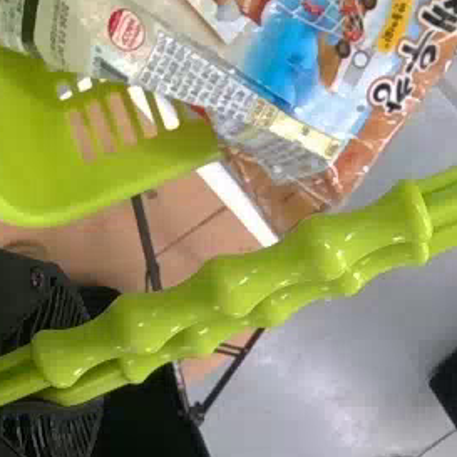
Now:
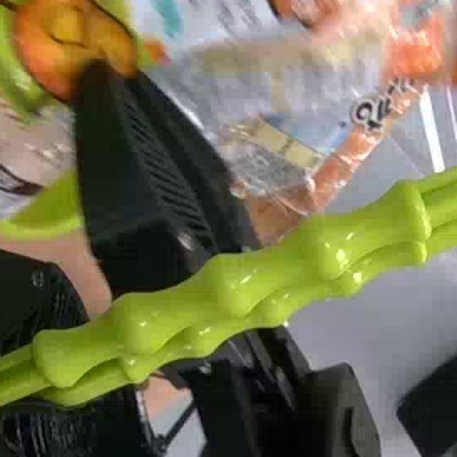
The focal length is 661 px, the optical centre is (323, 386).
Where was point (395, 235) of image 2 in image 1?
moved
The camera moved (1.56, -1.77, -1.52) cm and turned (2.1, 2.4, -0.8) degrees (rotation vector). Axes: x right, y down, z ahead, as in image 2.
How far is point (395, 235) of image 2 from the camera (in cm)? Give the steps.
Same point in image 1: it moved, so can't triangulate
Estimated depth ≈ 13.1 cm
